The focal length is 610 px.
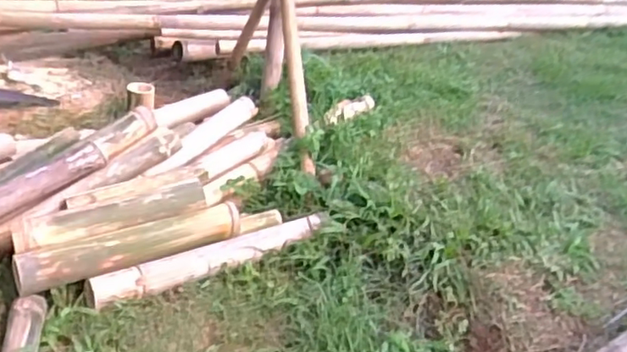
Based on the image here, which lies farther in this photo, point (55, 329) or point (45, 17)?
point (45, 17)

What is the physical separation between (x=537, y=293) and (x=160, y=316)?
73.6cm

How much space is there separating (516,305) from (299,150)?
66.8 cm

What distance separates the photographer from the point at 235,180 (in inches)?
57.77

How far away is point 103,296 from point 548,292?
0.860 metres

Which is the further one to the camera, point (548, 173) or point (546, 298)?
point (548, 173)

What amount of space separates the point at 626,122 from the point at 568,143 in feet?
1.342

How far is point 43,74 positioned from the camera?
2.219 metres

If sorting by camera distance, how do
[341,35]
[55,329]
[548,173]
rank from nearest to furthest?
[55,329], [548,173], [341,35]

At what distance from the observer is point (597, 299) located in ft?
3.942

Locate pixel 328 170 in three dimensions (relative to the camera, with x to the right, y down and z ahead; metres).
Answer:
(0.038, -0.014, 1.559)

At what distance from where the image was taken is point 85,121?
1.908m

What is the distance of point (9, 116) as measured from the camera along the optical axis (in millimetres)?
1880

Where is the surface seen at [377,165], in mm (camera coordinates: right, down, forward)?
(162, -27, 1551)

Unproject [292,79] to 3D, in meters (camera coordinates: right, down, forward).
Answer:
(-0.056, -0.259, 1.648)

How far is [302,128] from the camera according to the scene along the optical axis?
1.577 metres

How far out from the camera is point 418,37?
2.588 m

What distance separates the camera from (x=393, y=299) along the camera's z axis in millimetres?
1203

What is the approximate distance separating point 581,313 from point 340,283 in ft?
1.516

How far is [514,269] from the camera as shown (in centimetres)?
127.3

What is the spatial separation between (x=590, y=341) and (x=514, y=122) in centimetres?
100.4

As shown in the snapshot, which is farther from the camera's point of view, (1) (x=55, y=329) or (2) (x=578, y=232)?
(2) (x=578, y=232)

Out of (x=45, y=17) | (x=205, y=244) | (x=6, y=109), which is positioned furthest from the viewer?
(x=45, y=17)
